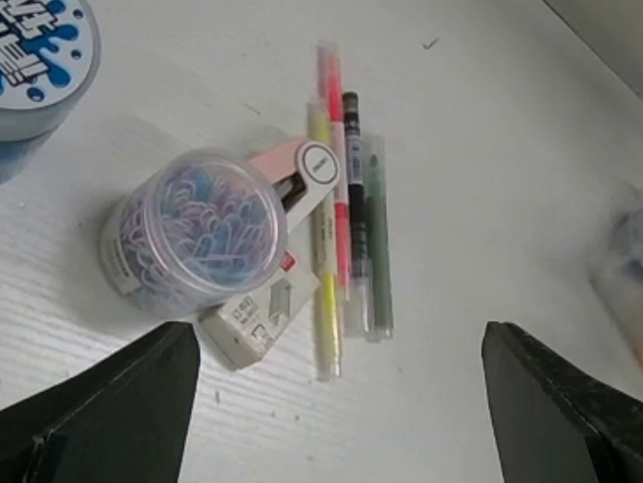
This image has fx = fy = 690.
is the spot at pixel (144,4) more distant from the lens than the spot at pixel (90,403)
yes
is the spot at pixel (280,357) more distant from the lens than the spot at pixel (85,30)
yes
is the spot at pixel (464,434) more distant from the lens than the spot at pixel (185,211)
yes
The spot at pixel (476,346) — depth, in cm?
~41.8 centimetres
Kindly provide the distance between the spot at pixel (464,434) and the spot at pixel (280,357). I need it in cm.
~13.3 centimetres
